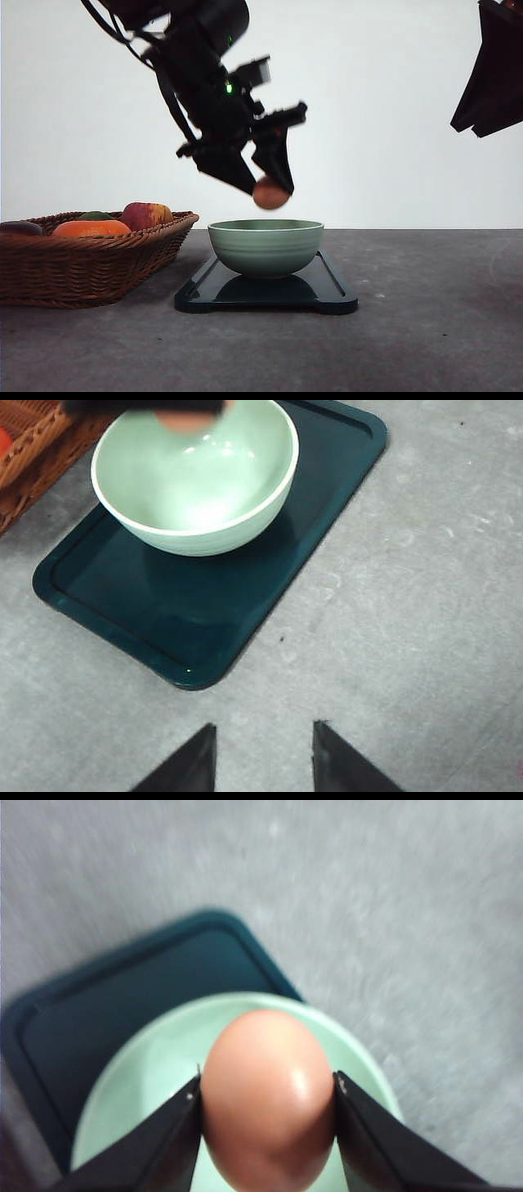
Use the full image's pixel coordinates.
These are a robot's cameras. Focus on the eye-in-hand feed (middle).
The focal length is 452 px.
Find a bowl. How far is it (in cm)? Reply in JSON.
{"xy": [196, 473], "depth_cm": 34.3}
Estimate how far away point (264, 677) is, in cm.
28.9
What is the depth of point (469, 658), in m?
0.28
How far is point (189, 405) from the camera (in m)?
0.27
